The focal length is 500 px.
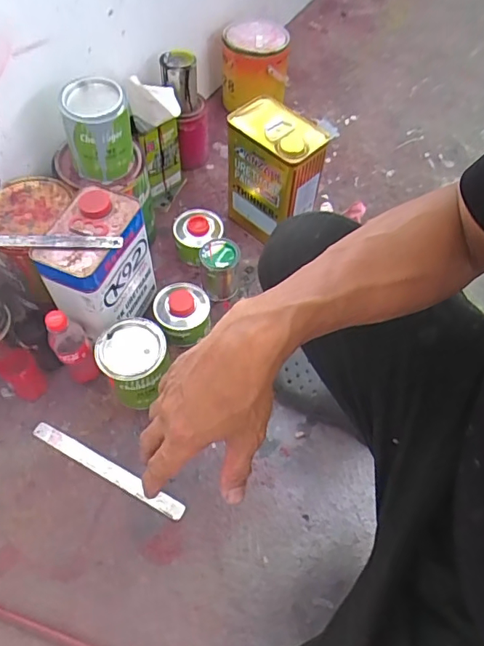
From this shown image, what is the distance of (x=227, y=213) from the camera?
1.14 metres

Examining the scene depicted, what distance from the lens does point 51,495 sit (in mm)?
783

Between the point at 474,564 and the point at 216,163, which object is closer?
the point at 474,564

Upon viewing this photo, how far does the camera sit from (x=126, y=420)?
0.85m

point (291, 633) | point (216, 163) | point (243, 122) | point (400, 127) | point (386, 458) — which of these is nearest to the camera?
point (386, 458)

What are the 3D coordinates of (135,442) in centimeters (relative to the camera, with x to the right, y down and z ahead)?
(-17.7, 19.9, 83.1)

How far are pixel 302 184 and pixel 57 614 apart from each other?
0.79 metres

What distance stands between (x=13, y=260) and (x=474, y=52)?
4.951 feet

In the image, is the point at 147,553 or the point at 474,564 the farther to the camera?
the point at 147,553

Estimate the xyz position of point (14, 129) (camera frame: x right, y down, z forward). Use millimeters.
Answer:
(-376, -321, 825)

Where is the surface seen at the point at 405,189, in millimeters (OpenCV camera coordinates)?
(388, -317, 1186)

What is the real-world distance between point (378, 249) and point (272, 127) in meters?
0.57

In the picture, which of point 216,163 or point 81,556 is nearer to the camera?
point 81,556

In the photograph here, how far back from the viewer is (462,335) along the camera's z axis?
0.48m

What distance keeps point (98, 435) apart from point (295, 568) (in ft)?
1.24

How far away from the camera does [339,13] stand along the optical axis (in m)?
1.60

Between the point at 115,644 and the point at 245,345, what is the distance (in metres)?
0.56

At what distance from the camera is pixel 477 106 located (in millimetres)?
1386

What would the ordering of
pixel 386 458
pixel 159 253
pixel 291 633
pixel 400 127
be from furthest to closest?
1. pixel 400 127
2. pixel 159 253
3. pixel 291 633
4. pixel 386 458

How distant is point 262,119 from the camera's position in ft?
3.06

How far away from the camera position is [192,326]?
0.89 m

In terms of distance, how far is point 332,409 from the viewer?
0.84 meters

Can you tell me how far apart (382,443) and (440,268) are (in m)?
0.18
